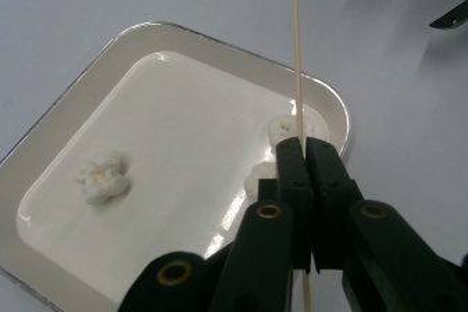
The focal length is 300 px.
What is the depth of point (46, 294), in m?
0.126
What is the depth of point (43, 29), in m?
0.212
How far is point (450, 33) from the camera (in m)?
0.196
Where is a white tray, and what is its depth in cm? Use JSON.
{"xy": [175, 99], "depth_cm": 18.1}
